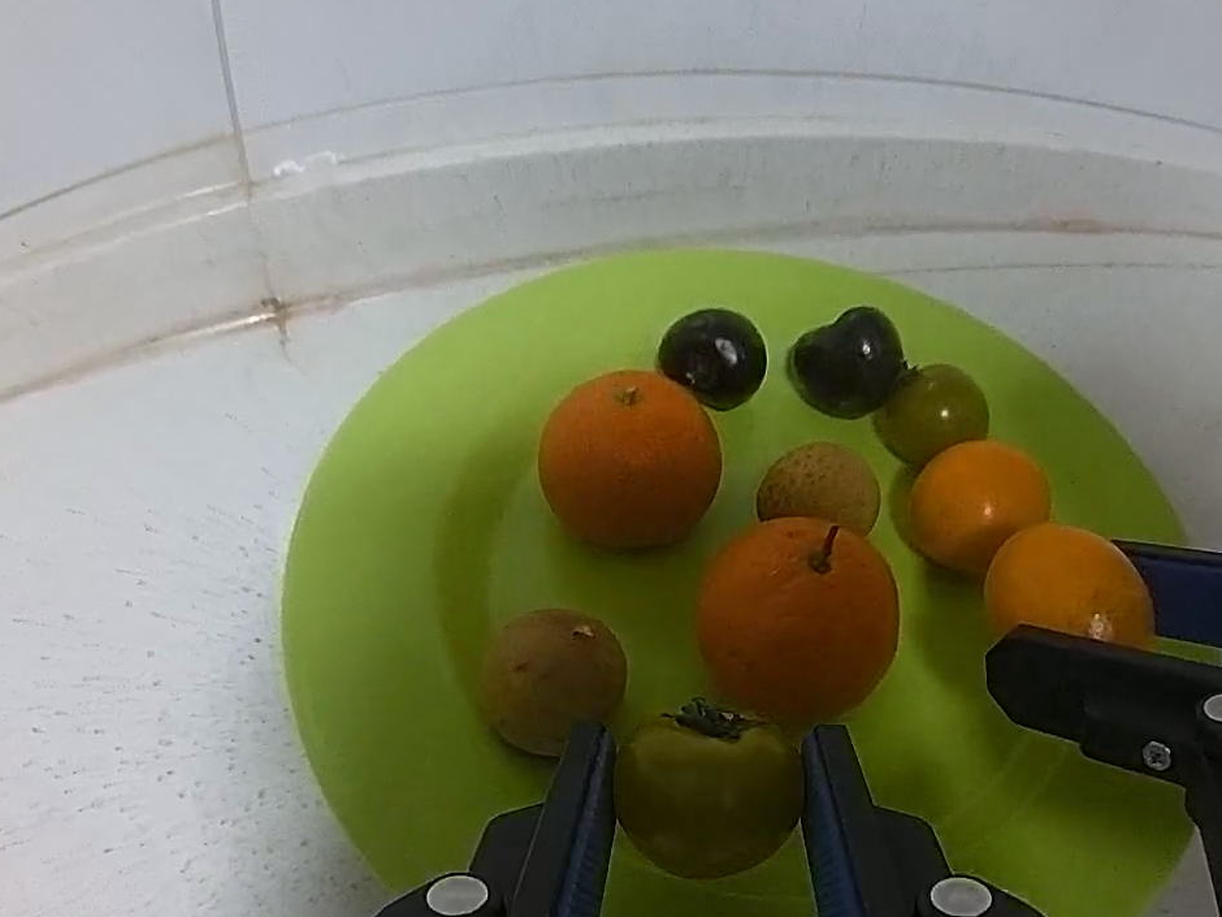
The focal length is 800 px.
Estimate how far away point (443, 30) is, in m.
0.197
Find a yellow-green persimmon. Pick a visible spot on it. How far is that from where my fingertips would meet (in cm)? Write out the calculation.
Where the fingertips would meet: pixel (705, 753), depth: about 13.1 cm
Yellow-green persimmon: pixel (707, 788), depth: about 10.7 cm
Ahead = object depth - fingertip depth = 10.7 - 13.1 = -2.4 cm
Right of the fingertips: about 0.0 cm
Down from the fingertips: about -0.1 cm
Total distance = sqrt(ahead^2 + right^2 + down^2) = sqrt((-2.4)^2 + 0.0^2 + (-0.1)^2) = 2.4 cm
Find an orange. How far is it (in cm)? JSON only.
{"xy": [1062, 584], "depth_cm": 13.9}
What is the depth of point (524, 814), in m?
0.096
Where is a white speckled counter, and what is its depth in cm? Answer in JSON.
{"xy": [42, 704], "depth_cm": 14.3}
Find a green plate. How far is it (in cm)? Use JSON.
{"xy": [380, 509], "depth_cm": 16.9}
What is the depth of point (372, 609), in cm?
15.4
